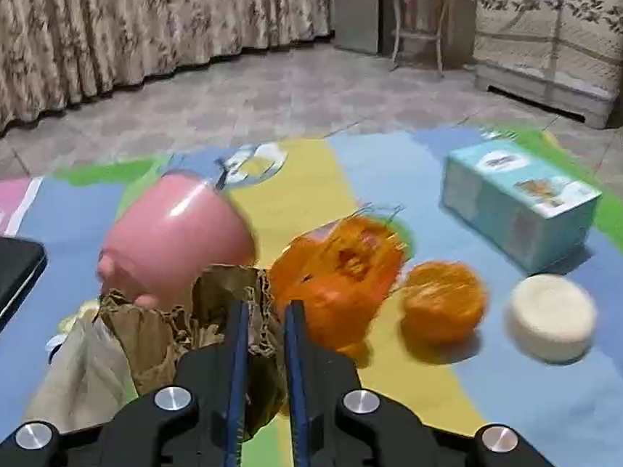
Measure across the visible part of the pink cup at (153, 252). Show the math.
Actual size ≈ 8.1 cm
Edge pixels: (102, 284), (232, 205)
Size in pixels = √((232 - 102)² + (284 - 205)²) = 152 px
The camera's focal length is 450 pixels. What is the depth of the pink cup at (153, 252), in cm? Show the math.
Distance = focal length · actual size / size in pixels = 450 · 8.1 / 152 = 24.0 cm
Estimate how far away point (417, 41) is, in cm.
242.0
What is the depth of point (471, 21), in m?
2.180
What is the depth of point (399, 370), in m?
0.213
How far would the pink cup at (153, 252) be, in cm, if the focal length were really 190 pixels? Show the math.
Distance = focal length · actual size / size in pixels = 190 · 8.1 / 152 = 10.1 cm
